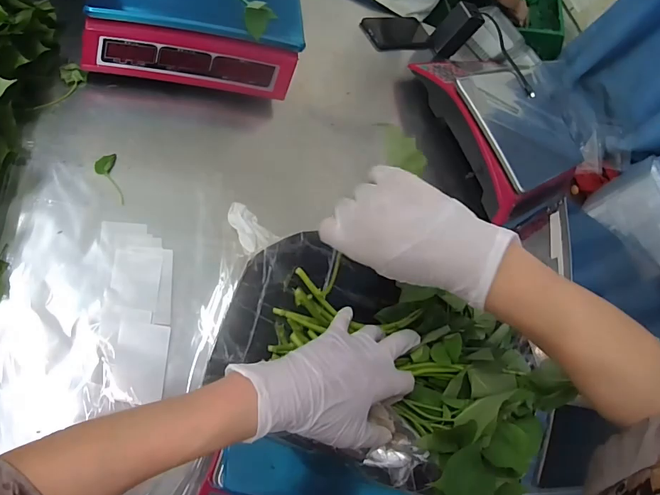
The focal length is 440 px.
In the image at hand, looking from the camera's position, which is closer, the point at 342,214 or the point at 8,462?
the point at 8,462

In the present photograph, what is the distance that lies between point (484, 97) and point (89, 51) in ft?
1.964

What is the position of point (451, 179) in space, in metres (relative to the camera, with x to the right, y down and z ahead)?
(0.217, -0.117, 0.748)

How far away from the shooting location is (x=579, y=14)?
3.355ft

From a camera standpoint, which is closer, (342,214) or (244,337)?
(342,214)

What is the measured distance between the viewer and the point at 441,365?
0.375 m

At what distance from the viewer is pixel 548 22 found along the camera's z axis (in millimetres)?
1158

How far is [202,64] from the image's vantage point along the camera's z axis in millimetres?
518

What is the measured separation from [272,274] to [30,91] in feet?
1.305

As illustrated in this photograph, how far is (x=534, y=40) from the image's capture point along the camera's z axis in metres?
1.028

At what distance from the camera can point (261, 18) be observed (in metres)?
0.508

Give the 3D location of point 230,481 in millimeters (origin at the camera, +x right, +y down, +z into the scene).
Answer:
(-77, 202, 327)

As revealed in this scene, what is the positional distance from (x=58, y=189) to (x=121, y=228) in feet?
0.307

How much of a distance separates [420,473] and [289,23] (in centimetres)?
55.0

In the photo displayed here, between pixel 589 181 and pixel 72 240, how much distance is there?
99.8 centimetres

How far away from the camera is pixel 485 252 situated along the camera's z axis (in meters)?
0.265

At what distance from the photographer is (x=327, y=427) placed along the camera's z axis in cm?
29.1

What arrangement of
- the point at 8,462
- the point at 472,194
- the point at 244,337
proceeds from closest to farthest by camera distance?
the point at 8,462
the point at 244,337
the point at 472,194

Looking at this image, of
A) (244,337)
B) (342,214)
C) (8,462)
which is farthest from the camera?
(244,337)

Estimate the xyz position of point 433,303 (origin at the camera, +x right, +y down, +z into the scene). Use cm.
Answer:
(10.0, 5.4, 41.0)

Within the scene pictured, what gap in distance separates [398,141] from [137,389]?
1.132 ft

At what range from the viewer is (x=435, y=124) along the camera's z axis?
73.8 centimetres
